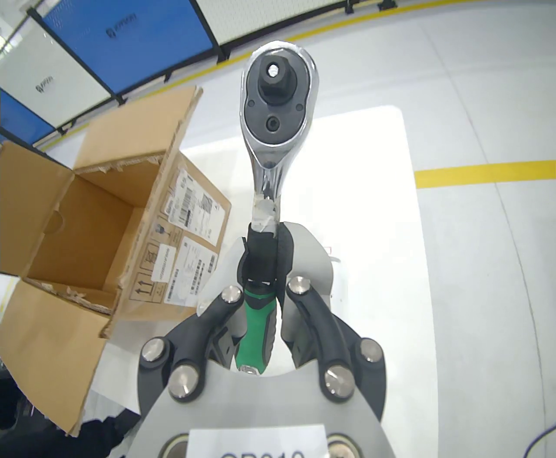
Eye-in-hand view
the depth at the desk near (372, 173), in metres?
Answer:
0.353 metres
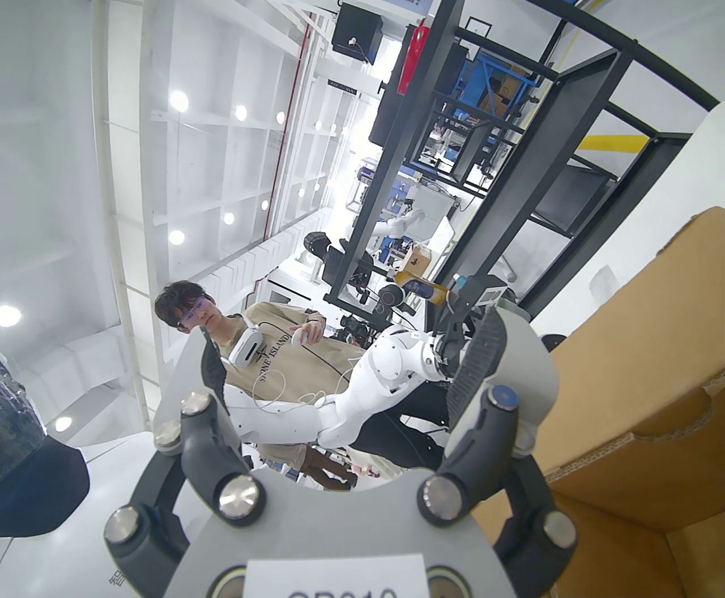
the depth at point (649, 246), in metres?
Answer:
0.383 metres
